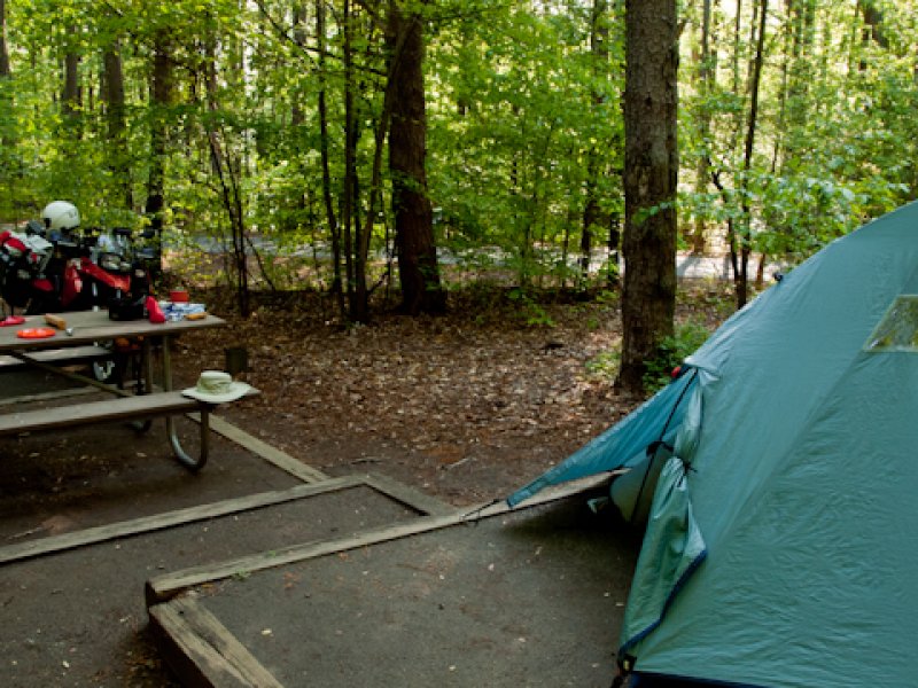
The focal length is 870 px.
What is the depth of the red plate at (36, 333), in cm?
531.2
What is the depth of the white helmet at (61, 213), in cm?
719.9
